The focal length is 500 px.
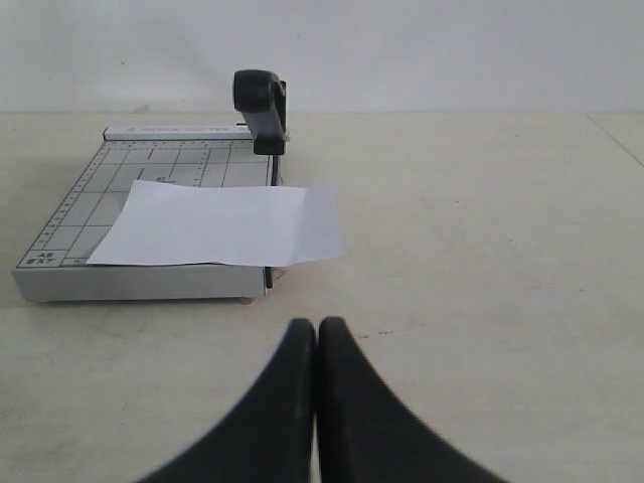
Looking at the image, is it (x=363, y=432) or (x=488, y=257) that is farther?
(x=488, y=257)

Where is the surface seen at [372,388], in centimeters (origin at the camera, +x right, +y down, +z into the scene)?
(1.0, 3.0, 8.5)

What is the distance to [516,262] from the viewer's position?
0.422 meters

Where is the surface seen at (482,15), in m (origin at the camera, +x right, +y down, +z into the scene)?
(0.199, -0.237, 0.602)

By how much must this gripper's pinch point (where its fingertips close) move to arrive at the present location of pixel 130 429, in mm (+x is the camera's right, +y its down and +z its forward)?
(-111, 94, 178)

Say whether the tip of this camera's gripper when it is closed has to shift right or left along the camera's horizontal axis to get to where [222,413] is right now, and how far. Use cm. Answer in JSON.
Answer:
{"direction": "left", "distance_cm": 5.8}

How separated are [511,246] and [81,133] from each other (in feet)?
1.672

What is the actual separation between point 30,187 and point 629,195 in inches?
23.89

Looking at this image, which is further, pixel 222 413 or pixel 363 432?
pixel 222 413

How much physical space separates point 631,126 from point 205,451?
0.714 meters

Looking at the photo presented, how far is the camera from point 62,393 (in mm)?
318

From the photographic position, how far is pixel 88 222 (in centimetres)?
40.2

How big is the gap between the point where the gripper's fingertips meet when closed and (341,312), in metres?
0.258

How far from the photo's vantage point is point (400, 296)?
0.389 metres

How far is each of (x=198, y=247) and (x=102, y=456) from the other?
0.484ft

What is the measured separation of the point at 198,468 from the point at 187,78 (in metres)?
0.642

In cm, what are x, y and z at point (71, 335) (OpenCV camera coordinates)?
(-17.4, 8.7, 35.7)

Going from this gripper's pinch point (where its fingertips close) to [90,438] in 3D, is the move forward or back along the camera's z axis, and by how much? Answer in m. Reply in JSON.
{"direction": "forward", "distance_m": 0.174}

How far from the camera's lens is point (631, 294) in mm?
391

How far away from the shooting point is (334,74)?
0.646m

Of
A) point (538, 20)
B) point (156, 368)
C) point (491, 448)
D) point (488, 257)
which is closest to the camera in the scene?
point (491, 448)

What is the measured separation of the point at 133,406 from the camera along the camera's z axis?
311mm

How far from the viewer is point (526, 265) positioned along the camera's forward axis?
0.418 meters

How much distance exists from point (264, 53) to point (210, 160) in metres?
0.210

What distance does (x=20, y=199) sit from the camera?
496 mm

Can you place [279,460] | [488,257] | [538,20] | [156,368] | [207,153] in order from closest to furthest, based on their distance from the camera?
1. [279,460]
2. [156,368]
3. [488,257]
4. [207,153]
5. [538,20]

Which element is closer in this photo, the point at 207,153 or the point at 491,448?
the point at 491,448
